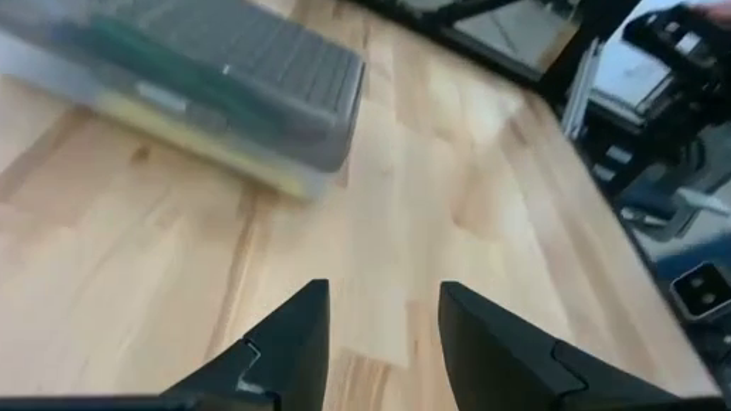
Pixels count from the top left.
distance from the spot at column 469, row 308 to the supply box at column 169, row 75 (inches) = 8.4
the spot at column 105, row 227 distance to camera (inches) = 8.1
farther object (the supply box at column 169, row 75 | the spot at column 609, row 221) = spot at column 609, row 221
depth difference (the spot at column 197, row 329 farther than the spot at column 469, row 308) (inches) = 4.0
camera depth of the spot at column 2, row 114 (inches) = 8.7
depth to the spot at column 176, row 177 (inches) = 9.7
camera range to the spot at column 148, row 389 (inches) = 6.5
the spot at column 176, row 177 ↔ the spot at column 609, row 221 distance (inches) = 16.3
